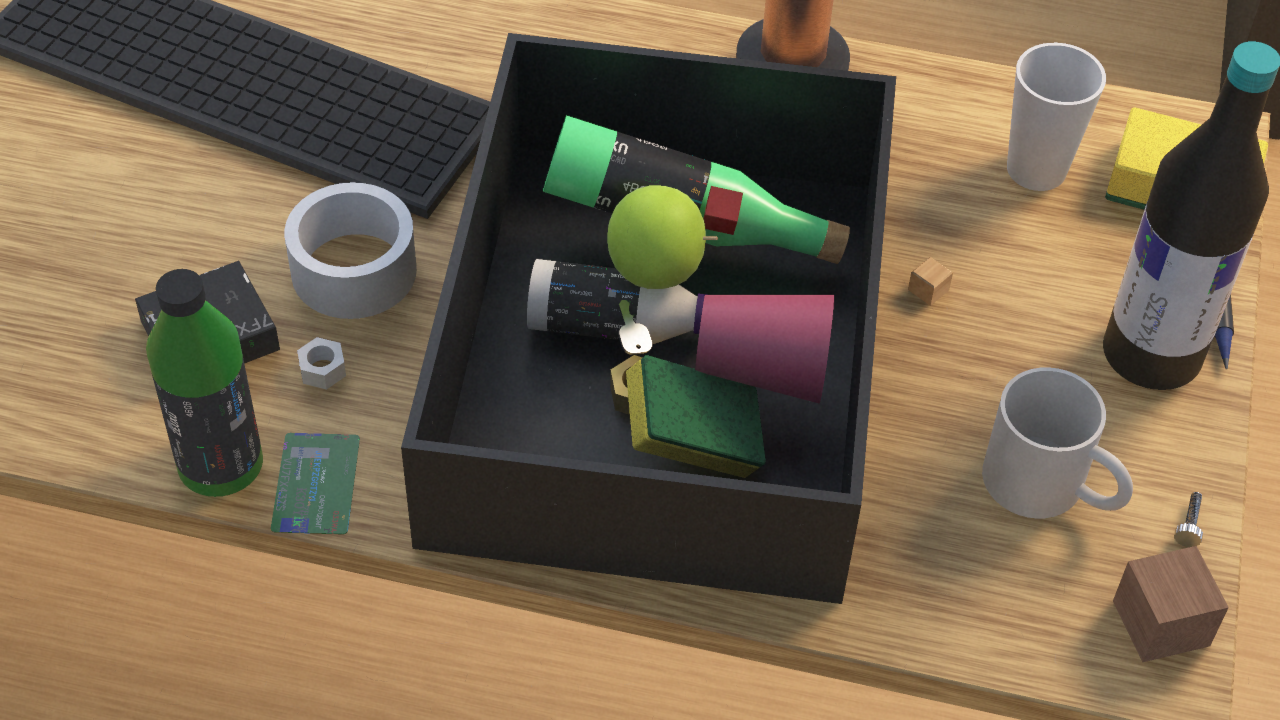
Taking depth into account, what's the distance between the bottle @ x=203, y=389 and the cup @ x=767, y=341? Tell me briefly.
Close to 0.38m.
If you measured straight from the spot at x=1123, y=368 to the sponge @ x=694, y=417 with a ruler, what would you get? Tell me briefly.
Around 0.34m, point to point.
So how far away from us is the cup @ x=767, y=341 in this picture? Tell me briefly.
Approximately 1.42m.
